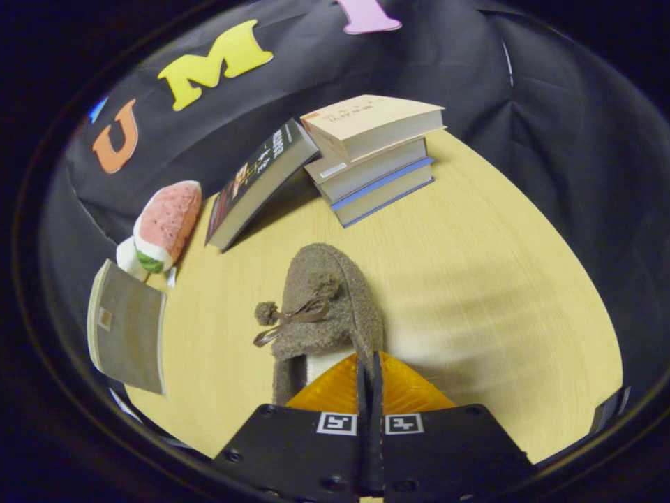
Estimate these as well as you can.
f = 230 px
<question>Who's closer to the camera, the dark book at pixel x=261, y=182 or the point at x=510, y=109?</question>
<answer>The dark book at pixel x=261, y=182.</answer>
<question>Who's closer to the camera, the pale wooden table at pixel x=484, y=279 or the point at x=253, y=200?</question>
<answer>The pale wooden table at pixel x=484, y=279.</answer>
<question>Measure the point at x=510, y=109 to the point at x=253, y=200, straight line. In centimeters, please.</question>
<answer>84.2cm.</answer>
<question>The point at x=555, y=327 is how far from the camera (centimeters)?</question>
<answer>12.0cm.</answer>
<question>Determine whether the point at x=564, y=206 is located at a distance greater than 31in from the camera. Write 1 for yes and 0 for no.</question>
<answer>0</answer>
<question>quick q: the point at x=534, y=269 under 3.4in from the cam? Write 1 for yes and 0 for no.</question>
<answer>0</answer>
